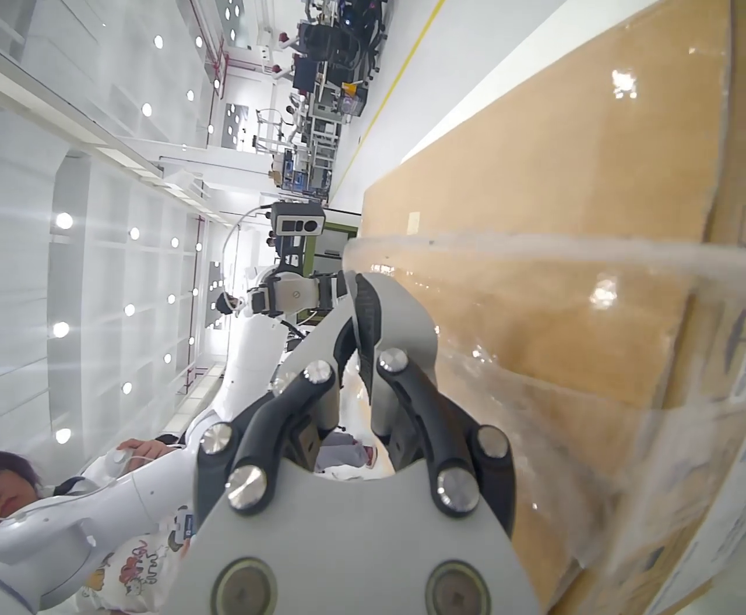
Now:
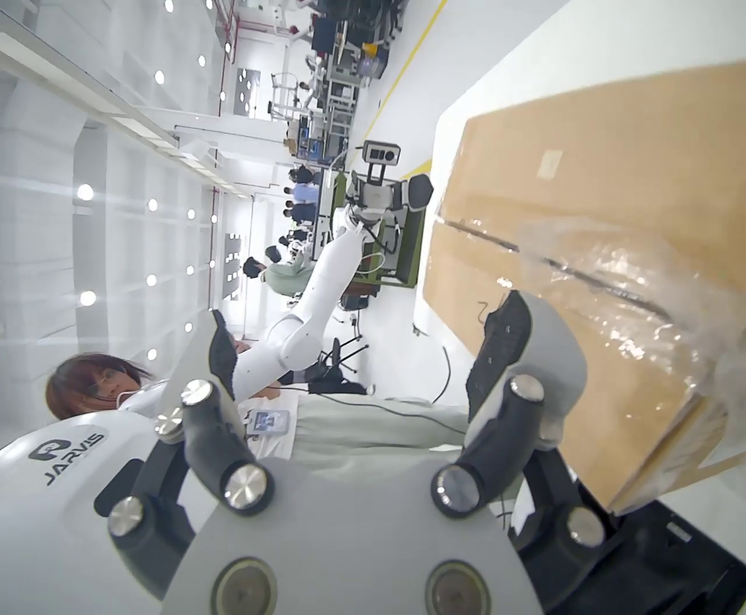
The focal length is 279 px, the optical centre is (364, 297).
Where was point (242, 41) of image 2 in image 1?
[231, 78]
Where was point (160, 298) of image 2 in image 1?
[139, 328]
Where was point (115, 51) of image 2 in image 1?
[100, 83]
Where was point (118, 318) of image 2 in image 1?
[91, 352]
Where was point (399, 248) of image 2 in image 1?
hidden
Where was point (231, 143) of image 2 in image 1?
[217, 174]
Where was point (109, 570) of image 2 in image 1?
out of view
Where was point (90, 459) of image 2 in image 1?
out of view
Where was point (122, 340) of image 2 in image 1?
[96, 373]
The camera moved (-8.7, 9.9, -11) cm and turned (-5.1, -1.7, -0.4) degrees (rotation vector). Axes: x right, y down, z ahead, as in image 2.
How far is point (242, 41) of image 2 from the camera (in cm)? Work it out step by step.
Match in image 1: (231, 78)
Lens distortion: too large to triangulate
Depth by eye ≈ 537.2 cm
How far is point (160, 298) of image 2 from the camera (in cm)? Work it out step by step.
Match in image 1: (139, 328)
Lens distortion: small
With the camera's turn undone = (139, 328) rotated by (5.1, 1.7, 0.4) degrees = (153, 301)
Disparity in x = 153 − 160 = -7 px, too small to triangulate
Depth by eye ≈ 492.5 cm
